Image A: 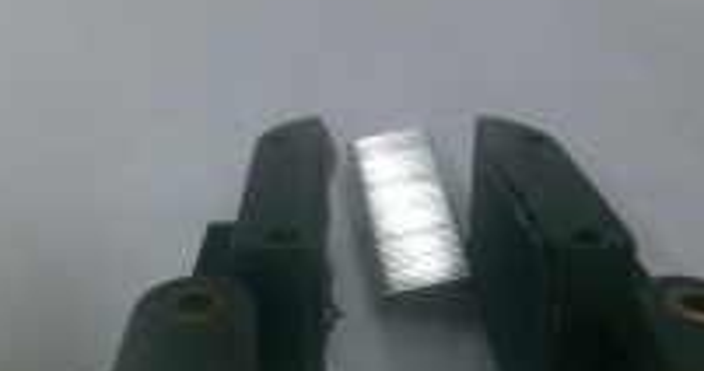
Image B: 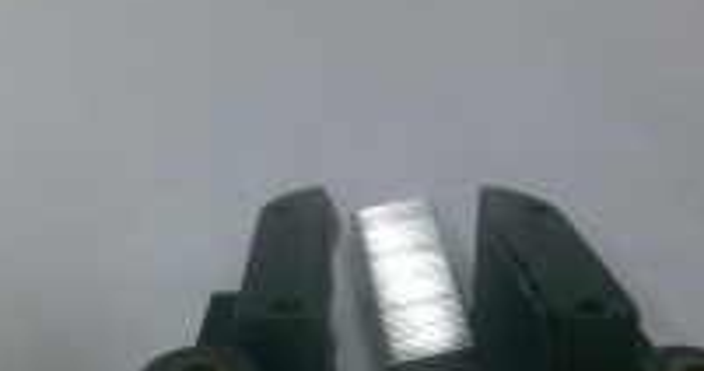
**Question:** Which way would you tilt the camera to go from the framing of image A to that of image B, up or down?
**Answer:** up

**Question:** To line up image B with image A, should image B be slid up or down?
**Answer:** up

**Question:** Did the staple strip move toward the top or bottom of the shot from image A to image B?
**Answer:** bottom

